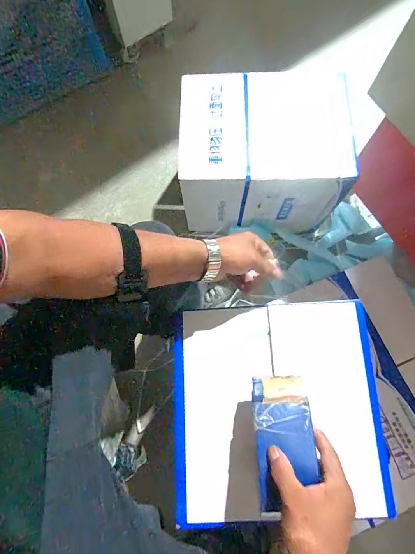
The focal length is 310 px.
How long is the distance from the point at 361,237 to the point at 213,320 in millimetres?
716

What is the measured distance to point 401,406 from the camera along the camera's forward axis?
34.69 inches

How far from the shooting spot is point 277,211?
2.823 ft

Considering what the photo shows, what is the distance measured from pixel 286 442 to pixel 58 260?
1.098ft

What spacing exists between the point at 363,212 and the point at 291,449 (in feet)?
2.851

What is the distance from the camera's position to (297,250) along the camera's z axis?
0.960 metres

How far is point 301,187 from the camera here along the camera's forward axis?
0.739m

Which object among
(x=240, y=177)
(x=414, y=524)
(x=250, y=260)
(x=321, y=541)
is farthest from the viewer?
(x=414, y=524)

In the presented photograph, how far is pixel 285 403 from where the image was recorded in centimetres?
39.3

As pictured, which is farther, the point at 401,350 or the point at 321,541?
the point at 401,350

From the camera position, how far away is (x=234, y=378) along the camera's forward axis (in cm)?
48.0

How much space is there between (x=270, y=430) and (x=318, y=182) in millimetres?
563

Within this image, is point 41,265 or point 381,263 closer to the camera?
point 41,265

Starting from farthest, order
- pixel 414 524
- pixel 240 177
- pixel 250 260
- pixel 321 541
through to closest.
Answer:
pixel 414 524 > pixel 240 177 > pixel 250 260 > pixel 321 541

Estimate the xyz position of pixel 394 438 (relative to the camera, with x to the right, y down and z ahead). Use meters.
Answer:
(0.510, 0.440, 0.834)

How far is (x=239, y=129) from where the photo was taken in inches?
28.08

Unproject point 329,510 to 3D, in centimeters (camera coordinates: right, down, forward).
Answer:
(12.5, 23.8, 31.2)

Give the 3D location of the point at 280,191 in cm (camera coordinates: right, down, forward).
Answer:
(18.0, -21.1, 75.3)

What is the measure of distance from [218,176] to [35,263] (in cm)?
47.9

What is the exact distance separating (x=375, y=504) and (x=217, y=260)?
1.323 ft

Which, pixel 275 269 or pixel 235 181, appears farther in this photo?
pixel 235 181

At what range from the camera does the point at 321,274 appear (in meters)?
0.940

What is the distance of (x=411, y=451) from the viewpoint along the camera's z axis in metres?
0.827
